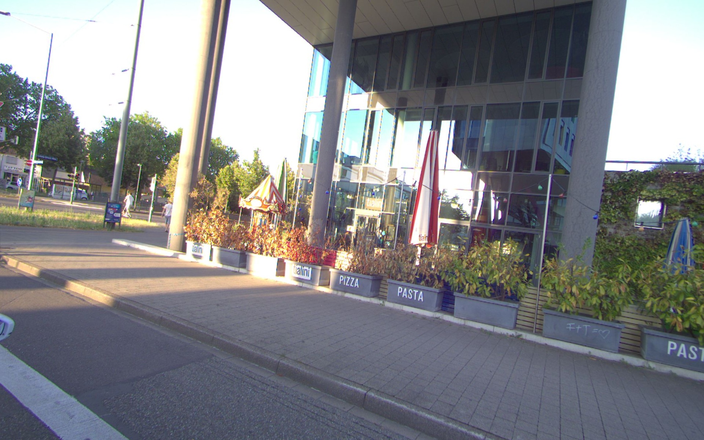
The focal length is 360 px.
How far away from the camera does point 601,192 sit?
23.9 ft

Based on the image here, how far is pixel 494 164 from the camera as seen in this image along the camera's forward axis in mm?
14426

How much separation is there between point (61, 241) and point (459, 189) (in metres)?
14.0

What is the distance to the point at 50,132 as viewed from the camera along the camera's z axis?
1915 inches

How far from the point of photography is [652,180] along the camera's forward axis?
15.9 m

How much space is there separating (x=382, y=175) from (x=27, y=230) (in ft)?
45.3

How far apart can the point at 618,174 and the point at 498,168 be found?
6821 mm

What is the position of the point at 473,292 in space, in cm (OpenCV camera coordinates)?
(202, 101, 609)

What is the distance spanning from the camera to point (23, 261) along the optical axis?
722 cm

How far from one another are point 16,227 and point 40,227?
0.75 m

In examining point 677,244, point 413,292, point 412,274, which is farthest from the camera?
point 677,244

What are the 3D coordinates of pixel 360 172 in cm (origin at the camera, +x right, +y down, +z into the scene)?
(35, -263, 1743)

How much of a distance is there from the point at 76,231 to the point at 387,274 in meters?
13.8

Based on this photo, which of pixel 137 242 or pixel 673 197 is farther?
pixel 673 197

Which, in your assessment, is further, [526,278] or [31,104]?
[31,104]

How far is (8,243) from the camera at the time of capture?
9552 mm

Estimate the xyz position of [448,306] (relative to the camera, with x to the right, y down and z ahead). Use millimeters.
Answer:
(1793, 1383, 6812)

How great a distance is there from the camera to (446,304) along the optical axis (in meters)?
6.82

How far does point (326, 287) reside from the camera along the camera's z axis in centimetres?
786

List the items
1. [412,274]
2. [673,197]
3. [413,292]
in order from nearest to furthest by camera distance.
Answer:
1. [413,292]
2. [412,274]
3. [673,197]

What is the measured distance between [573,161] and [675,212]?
39.6ft

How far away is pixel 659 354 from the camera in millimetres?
4922

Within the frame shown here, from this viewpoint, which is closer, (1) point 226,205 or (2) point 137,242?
(1) point 226,205
